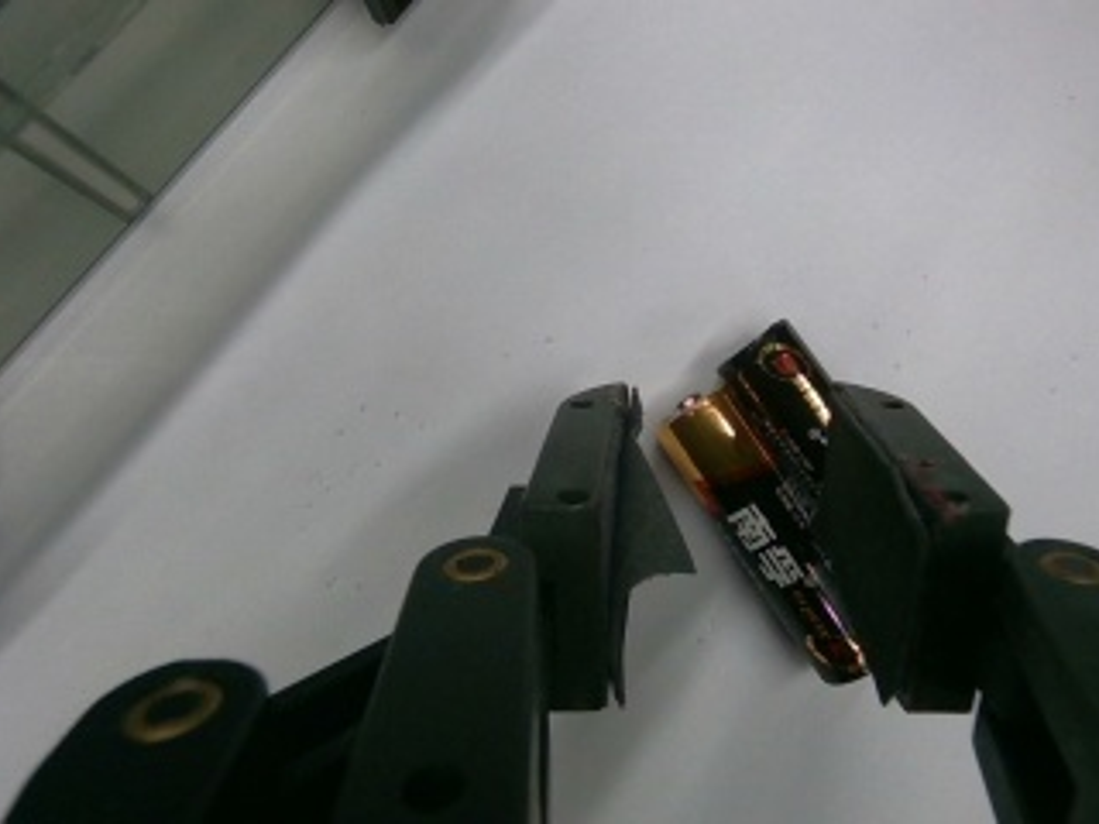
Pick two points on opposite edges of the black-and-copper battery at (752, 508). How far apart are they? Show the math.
Actual size ≈ 4.9 cm
Endpoints: (685, 401), (857, 674)
Size in the image = √((857 - 685)² + (674 - 401)²) = 323 px
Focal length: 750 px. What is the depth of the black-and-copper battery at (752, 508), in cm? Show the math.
Depth = focal length · actual size / size in the image = 750 · 4.9 / 323 = 11.4 cm
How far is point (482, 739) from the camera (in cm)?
4.7
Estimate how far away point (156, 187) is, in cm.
10.9
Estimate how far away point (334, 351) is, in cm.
11.6
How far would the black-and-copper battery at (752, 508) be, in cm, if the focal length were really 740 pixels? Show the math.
Depth = focal length · actual size / size in the image = 740 · 4.9 / 323 = 11.2 cm
